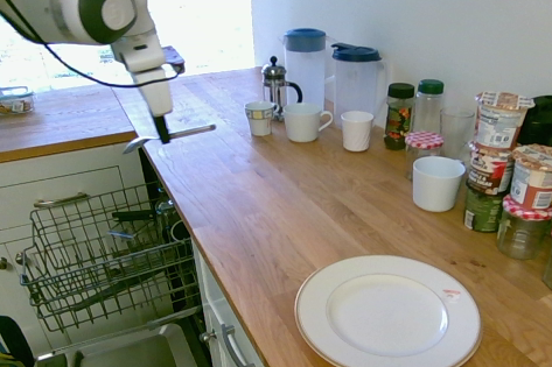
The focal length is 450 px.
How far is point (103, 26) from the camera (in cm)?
66.4
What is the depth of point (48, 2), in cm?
64.9
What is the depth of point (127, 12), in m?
0.697
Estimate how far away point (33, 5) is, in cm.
65.8
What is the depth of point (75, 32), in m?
0.662
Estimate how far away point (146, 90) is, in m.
0.763
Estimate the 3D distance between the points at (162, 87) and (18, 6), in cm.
22.3
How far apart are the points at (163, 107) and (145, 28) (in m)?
0.131
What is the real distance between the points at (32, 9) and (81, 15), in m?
0.085
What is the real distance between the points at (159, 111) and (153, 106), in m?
0.013
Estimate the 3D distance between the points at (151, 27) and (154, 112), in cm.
14.2
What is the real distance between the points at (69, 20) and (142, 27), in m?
0.132
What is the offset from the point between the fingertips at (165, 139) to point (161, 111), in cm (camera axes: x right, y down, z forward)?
4.0, -2.0, -13.9
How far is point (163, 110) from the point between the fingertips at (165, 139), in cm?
14.7
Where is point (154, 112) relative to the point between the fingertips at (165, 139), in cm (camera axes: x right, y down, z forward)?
2.9, -1.6, -14.3
